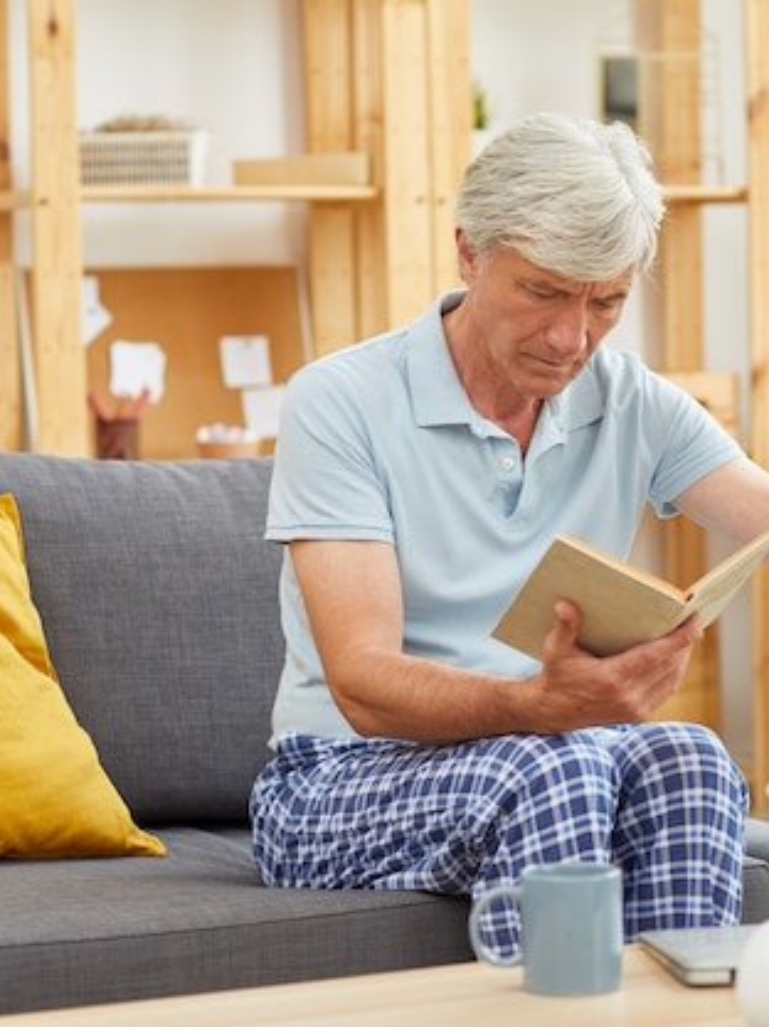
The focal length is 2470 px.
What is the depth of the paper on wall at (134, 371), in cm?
460.9
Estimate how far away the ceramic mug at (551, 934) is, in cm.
178.8
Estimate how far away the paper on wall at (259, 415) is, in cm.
469.9
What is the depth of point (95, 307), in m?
4.594
